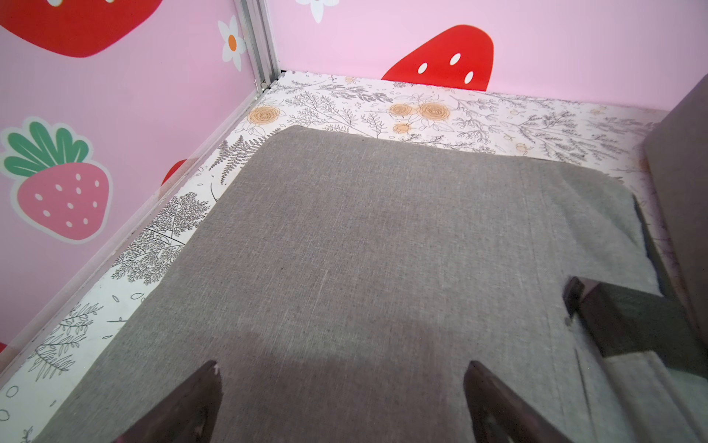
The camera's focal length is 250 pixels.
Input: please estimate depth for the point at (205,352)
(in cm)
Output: 13.7
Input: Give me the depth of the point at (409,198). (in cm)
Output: 20.4
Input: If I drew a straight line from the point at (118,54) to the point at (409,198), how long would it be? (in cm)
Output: 30.3
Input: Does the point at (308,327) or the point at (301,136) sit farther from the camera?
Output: point at (301,136)
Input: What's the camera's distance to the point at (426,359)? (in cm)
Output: 13.3
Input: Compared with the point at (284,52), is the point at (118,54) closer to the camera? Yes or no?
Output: Yes
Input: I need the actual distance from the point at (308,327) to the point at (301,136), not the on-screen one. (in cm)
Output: 19.1
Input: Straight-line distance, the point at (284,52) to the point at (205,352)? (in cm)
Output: 42.7
